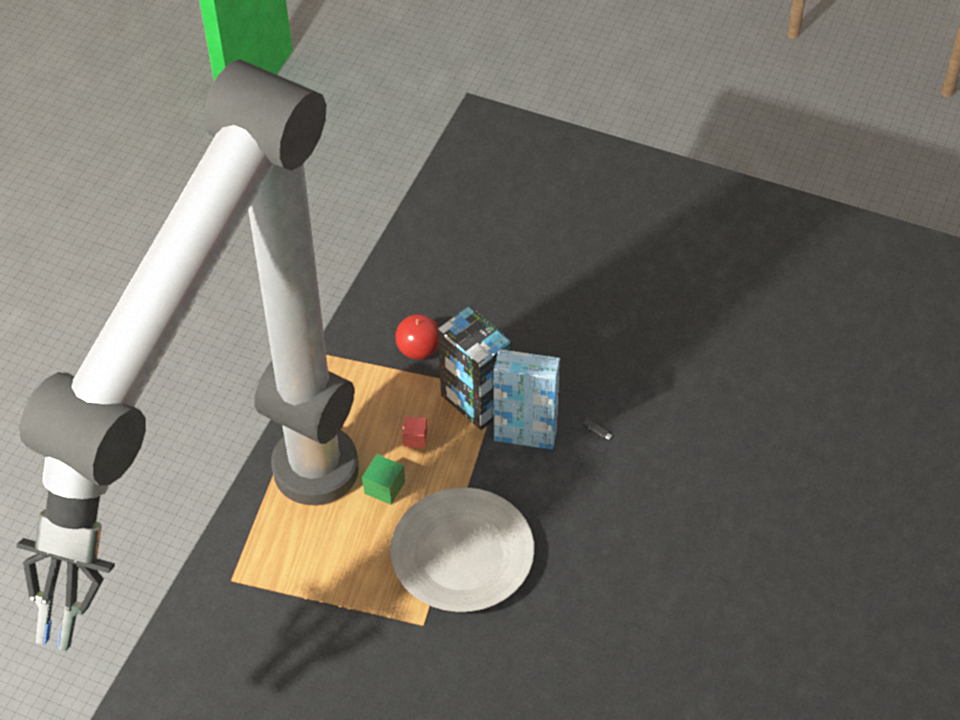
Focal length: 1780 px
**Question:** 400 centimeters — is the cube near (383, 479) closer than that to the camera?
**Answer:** Yes

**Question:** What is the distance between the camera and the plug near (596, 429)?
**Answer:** ~264 centimeters

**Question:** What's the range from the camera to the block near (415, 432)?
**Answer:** ~261 centimeters

